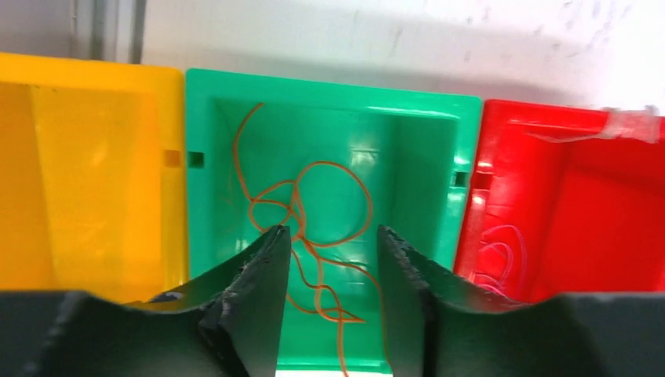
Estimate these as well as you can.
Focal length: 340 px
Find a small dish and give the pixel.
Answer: not found
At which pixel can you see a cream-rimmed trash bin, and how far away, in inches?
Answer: no cream-rimmed trash bin visible
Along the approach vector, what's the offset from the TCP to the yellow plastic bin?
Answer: approx. 1.3 inches
